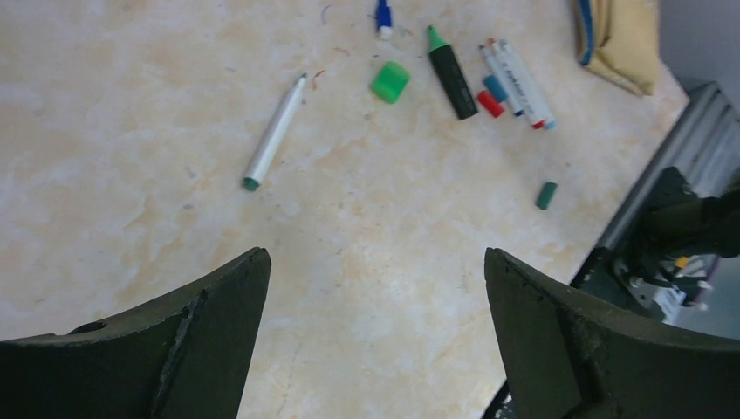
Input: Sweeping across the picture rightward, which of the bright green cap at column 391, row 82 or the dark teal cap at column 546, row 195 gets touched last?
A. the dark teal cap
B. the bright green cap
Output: A
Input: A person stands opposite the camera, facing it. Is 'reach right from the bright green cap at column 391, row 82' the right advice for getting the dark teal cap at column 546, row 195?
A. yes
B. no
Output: B
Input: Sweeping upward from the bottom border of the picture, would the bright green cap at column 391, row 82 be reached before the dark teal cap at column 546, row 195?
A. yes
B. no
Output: B
